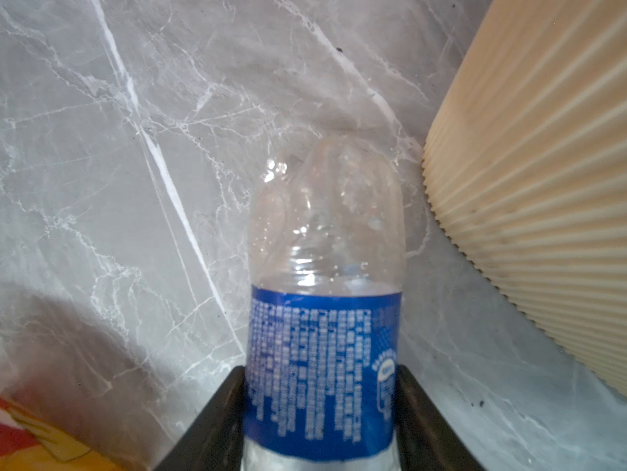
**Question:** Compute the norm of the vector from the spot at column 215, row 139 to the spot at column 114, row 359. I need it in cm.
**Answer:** Somewhere around 12 centimetres.

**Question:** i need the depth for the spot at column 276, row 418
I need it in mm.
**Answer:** That's 75 millimetres.

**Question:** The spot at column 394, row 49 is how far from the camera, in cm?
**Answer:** The camera is 15 centimetres from the spot at column 394, row 49.

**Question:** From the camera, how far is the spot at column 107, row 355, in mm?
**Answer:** Roughly 141 millimetres from the viewpoint.

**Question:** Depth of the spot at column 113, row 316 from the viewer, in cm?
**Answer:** Roughly 14 centimetres from the viewpoint.

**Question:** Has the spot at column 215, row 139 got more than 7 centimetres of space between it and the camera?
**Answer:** yes

